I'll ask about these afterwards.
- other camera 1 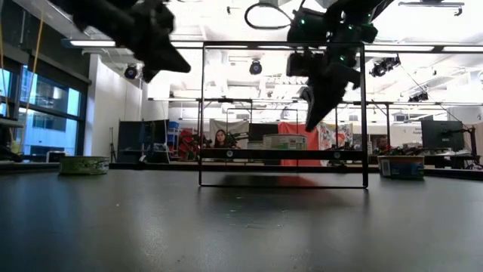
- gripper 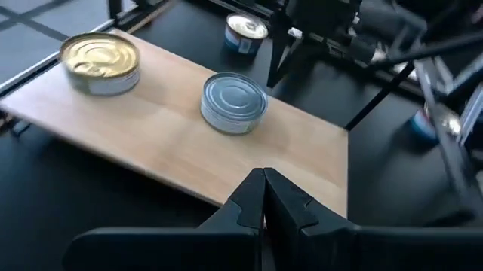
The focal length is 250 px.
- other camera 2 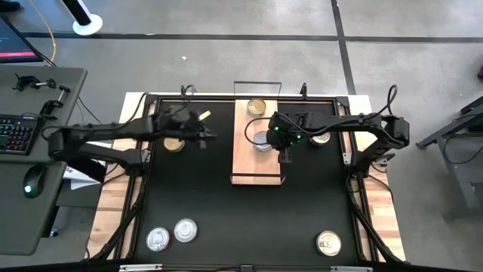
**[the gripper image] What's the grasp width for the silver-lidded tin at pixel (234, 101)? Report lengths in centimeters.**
8.5 cm wide.

